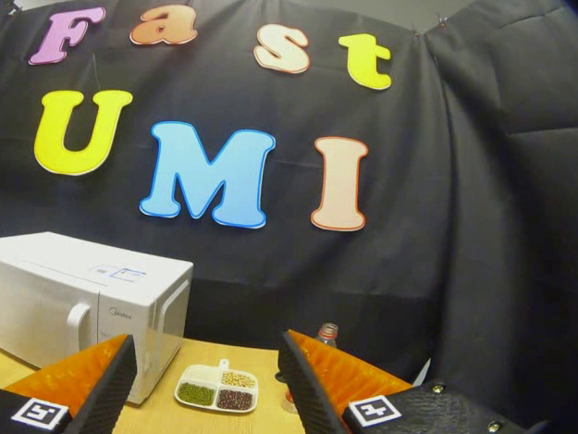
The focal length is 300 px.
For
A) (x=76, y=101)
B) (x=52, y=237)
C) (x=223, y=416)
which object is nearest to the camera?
(x=223, y=416)

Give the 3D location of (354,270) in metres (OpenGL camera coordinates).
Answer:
(0.190, -0.167, -0.803)

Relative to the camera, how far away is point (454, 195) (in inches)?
30.97

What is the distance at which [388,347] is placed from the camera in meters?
0.801

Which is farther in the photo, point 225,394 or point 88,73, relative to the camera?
point 88,73

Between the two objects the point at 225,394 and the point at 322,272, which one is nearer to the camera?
the point at 225,394

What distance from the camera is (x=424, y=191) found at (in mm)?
845

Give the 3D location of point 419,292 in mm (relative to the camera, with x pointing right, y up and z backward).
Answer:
(414, -253, -818)

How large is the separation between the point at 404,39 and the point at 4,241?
1.482 m

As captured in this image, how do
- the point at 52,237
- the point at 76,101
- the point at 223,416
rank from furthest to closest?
the point at 76,101
the point at 52,237
the point at 223,416

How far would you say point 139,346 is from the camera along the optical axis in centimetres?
32.9

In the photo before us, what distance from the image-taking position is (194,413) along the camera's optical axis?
37.0cm

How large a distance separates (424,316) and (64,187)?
1.188 metres

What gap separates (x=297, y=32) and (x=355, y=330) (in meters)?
1.082

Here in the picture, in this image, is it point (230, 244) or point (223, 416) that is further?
point (230, 244)

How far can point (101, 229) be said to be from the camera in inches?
27.16

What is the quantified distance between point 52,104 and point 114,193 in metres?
0.437

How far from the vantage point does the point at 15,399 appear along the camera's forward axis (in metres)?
0.043

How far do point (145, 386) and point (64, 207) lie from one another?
63.8 centimetres

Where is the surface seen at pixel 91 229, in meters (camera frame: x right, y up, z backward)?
(-0.548, -0.044, -0.683)

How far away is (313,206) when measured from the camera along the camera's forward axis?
0.796m

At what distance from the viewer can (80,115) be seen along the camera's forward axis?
678mm

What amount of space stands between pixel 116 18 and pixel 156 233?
3.033 ft
